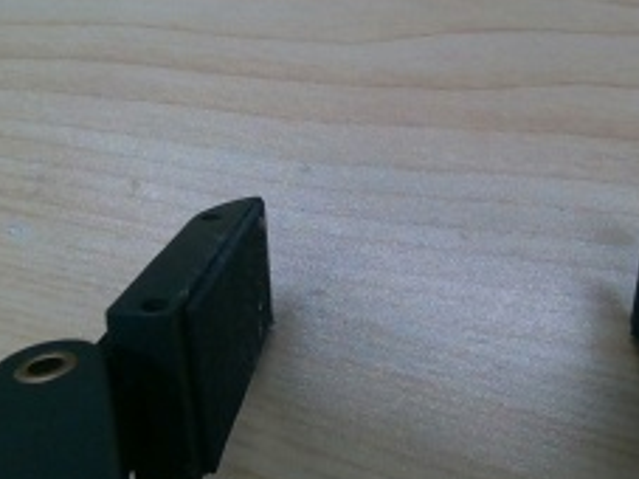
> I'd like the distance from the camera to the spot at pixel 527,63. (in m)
approx. 0.127m
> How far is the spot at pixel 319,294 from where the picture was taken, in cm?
approx. 10.9cm
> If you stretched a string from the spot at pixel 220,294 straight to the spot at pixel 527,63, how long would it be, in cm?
approx. 9.0cm
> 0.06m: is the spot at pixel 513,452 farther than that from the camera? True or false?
true
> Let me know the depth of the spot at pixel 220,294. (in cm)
approx. 7.4cm
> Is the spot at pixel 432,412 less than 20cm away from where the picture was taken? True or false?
true
